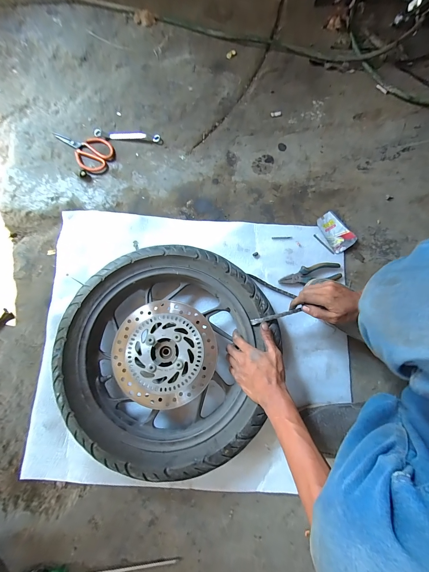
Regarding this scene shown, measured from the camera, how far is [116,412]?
0.506 metres

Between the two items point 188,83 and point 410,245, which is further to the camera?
point 188,83

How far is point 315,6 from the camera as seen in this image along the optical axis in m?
0.756

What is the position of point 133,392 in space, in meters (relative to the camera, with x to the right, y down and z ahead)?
(-0.161, 0.214, 0.479)

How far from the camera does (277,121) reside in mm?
698

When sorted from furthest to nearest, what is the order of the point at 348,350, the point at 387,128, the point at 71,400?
the point at 387,128 > the point at 348,350 > the point at 71,400

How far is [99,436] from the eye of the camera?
0.468 metres

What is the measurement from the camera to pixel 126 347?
495 millimetres

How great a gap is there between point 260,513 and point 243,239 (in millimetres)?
635

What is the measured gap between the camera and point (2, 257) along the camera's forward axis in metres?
0.663

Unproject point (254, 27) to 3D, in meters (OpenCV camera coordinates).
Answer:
(0.138, -0.896, 0.829)

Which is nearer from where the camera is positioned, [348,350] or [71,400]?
[71,400]

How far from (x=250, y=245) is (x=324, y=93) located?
529mm

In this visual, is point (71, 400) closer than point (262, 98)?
Yes

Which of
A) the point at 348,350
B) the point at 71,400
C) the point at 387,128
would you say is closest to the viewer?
the point at 71,400

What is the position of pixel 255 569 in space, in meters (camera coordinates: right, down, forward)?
(0.086, 0.596, 0.503)

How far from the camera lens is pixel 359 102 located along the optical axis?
0.698 m

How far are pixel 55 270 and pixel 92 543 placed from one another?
2.037ft

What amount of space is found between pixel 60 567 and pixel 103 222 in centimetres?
76.2

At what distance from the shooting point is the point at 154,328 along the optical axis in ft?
1.656

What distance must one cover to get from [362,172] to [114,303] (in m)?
0.753

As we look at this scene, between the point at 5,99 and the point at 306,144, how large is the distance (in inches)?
37.64

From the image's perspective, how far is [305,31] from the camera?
74.5 centimetres
